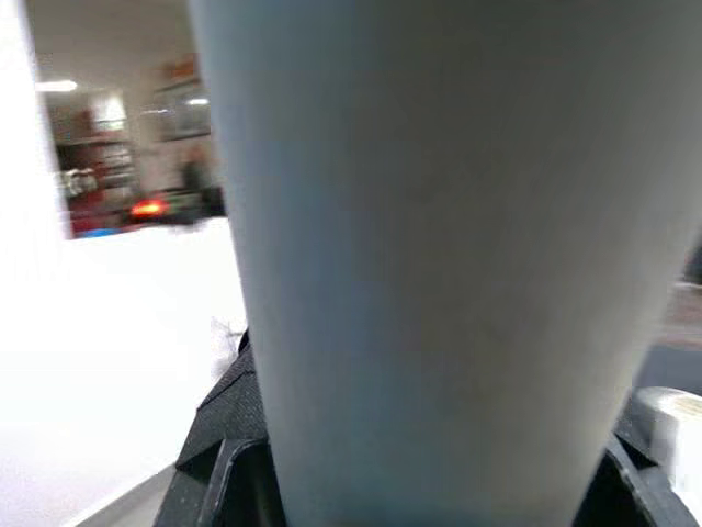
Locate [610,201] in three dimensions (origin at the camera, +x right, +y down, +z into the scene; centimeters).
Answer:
(2.6, -0.6, 4.5)

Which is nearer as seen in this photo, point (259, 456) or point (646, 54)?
point (646, 54)

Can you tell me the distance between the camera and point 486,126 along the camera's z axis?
44 millimetres

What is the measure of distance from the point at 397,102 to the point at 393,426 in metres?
0.035

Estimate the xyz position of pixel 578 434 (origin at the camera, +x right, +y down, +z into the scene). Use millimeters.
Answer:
(27, 20, 53)

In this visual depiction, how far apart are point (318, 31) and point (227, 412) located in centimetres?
5.8

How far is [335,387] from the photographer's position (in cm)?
5.1

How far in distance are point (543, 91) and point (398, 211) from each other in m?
0.018

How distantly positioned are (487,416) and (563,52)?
1.49 inches

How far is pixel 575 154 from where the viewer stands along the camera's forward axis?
0.044 meters

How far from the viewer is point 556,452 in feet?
0.173

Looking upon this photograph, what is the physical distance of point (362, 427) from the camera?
51 mm

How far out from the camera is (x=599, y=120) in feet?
0.141

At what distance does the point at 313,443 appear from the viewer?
2.14 inches

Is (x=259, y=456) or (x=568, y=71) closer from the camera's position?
(x=568, y=71)

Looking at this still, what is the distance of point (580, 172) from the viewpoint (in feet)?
0.145

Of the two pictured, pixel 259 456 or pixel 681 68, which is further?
pixel 259 456

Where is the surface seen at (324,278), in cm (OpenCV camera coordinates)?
(-0.3, 0.2, 4.8)

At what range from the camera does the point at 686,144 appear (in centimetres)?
4.4
